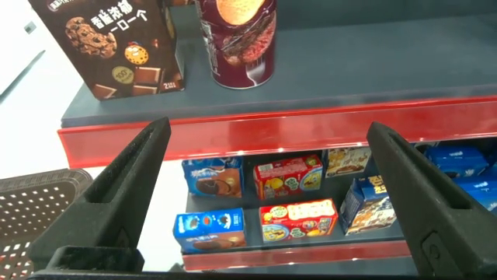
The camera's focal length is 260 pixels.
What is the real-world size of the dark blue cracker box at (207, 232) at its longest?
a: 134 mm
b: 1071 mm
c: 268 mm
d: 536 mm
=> a
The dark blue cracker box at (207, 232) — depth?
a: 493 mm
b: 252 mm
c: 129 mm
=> a
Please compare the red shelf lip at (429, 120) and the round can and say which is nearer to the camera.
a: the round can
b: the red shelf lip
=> a
